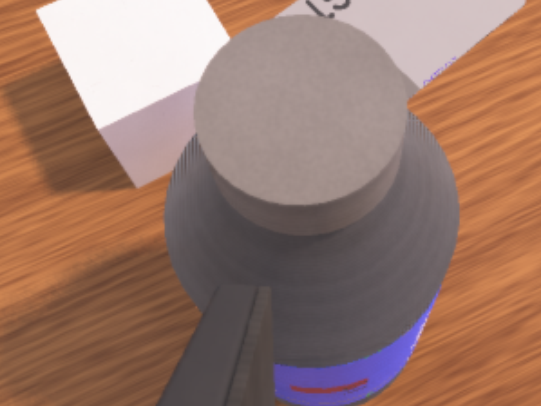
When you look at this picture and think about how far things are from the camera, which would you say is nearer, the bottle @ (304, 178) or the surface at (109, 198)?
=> Should be the bottle @ (304, 178).
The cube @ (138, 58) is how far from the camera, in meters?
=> That's 0.226 m.
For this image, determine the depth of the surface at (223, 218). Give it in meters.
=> Close to 0.129 m.
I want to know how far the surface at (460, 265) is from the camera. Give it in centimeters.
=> Approximately 24.1 cm.
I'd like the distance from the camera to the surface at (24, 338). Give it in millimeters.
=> Depth: 246 mm.
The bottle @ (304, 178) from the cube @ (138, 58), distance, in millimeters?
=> Straight line: 130 mm.
